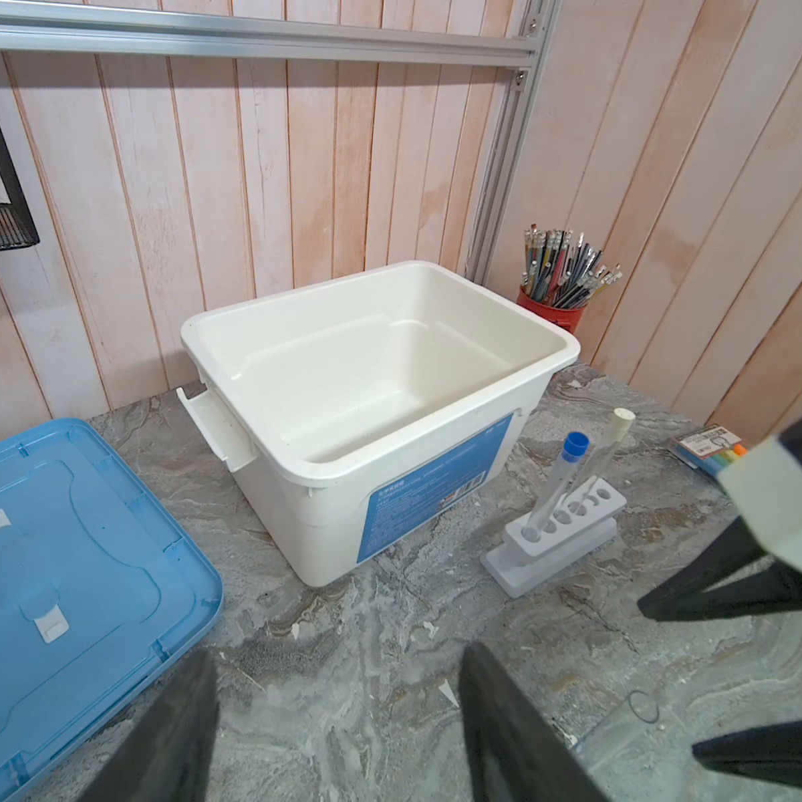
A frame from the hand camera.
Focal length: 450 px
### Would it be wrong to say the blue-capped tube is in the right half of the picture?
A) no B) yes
A

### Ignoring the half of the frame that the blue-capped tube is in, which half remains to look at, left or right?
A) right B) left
B

